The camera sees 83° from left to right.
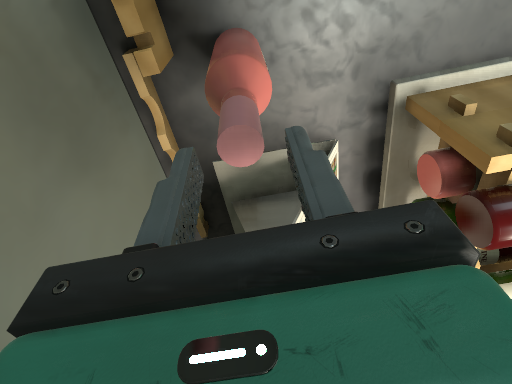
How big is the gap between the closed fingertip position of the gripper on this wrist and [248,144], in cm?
0.8

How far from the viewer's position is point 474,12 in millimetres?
348

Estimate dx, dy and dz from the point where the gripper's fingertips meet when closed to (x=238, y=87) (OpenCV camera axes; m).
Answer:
(-0.005, -0.054, 0.048)

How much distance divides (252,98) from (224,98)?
0.066 feet

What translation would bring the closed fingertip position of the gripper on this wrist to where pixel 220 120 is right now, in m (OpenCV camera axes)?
(-0.015, -0.023, 0.019)

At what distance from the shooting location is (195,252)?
78 millimetres

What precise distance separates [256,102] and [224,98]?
24 millimetres

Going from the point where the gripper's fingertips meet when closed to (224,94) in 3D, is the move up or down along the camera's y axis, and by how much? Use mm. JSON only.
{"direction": "up", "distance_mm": 50}

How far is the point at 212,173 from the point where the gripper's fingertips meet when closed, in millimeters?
306

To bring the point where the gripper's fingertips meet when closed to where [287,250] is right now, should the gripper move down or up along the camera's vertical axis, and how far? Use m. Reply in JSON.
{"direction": "down", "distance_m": 0.037}

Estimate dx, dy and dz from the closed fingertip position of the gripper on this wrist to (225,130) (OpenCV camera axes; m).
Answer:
(-0.009, -0.012, -0.002)

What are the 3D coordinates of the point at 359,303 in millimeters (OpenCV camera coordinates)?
(20, 22, 58)

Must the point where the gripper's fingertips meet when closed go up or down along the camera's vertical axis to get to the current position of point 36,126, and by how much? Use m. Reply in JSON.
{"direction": "up", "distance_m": 0.036}

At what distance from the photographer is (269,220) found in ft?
1.456

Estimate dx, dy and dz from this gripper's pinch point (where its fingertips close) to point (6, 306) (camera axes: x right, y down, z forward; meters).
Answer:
(-0.165, 0.101, 0.038)

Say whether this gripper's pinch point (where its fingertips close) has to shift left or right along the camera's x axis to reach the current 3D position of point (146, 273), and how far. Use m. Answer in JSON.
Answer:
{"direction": "left", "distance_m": 0.021}

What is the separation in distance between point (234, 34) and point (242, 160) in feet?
0.640

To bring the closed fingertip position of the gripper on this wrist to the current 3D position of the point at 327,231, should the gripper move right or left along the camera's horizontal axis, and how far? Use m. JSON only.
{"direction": "right", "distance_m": 0.026}

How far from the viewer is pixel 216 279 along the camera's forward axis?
70 millimetres

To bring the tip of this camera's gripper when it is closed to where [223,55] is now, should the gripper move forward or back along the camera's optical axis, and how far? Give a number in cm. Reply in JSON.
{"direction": "forward", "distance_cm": 7.3}
